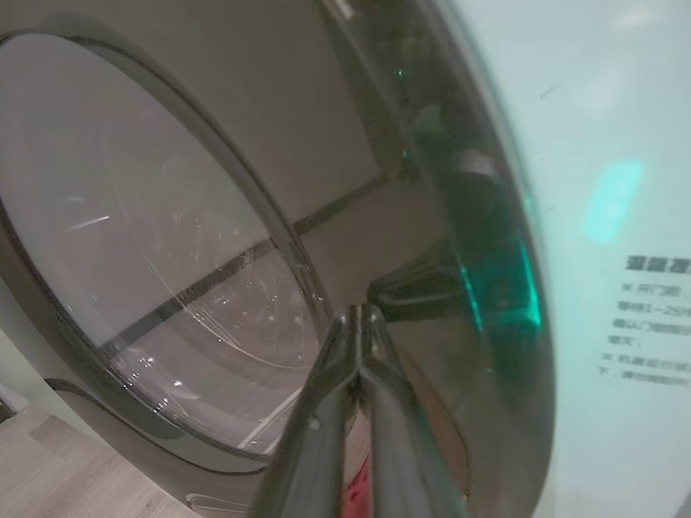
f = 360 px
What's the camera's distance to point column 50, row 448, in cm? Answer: Somewhere near 76.1cm.
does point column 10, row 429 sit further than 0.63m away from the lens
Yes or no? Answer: Yes.
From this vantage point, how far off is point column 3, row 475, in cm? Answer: Depth: 70.9cm.
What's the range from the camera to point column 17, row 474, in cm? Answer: Approximately 70.7cm.
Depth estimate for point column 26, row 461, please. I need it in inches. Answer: 28.9in.
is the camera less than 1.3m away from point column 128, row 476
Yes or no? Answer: Yes.
